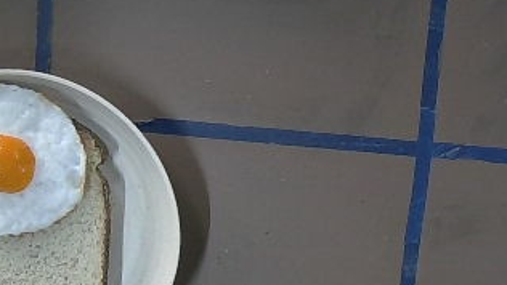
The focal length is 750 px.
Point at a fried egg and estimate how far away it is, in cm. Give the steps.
Location: (7, 149)
Opposite edges: (9, 85), (9, 234)
Apparent span = 234 - 85 = 149 px
Actual span ≈ 9.1 cm
Depth = focal length × actual span / apparent span = 750 × 9.1 / 149 = 45.8 cm
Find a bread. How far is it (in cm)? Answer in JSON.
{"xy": [44, 277], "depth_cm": 47.0}
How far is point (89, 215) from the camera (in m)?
0.465
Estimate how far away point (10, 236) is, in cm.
46.5
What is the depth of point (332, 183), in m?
0.482
